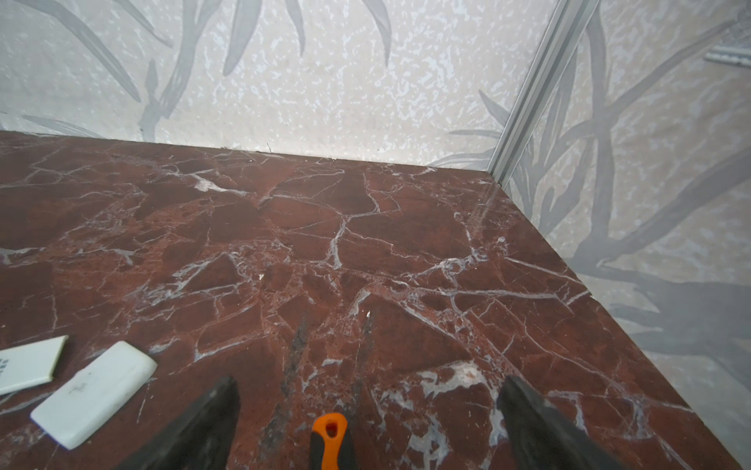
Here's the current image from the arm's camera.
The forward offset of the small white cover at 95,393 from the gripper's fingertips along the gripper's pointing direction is forty millimetres.
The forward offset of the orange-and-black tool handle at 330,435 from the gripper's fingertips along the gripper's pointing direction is twenty-three millimetres.
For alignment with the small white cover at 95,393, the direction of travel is left.
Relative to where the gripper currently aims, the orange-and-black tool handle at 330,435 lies eighteen millimetres to the left and seventy-one millimetres down.
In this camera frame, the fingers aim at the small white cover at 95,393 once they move down.
